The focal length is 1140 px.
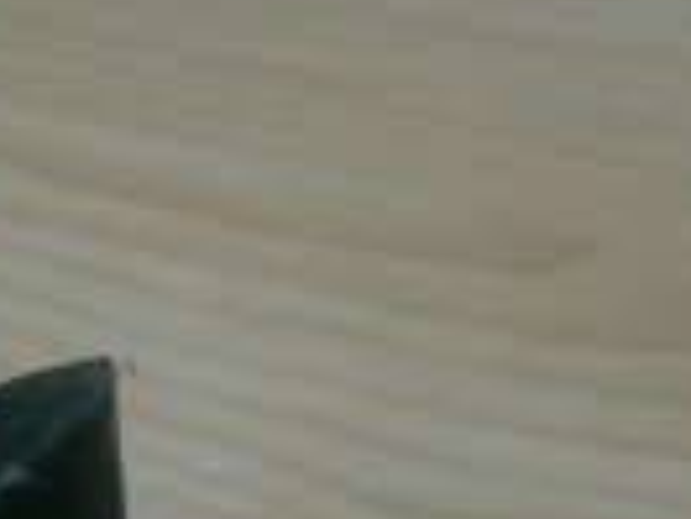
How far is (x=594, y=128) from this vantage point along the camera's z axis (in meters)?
0.225

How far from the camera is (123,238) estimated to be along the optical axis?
7.95 inches

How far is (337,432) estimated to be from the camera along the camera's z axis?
166 mm

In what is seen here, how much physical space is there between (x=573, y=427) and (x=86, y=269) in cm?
8.6

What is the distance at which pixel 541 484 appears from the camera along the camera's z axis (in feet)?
0.514

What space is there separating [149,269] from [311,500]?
57 mm

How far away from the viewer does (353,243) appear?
199 millimetres

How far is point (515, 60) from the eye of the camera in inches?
9.67

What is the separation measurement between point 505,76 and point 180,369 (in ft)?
0.337

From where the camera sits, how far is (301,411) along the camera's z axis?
16.9 cm

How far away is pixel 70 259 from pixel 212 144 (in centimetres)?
4.0

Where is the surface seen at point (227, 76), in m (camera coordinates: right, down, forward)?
(-0.023, -0.037, 0.242)

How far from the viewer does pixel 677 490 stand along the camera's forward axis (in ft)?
0.509

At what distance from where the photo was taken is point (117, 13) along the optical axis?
26.4 cm

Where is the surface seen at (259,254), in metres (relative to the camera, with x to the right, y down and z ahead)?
(-0.014, 0.000, 0.198)

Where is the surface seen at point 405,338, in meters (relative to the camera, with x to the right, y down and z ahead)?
(0.010, 0.013, 0.181)

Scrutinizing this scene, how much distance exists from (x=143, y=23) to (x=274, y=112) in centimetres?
4.6

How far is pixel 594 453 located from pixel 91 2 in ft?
0.536
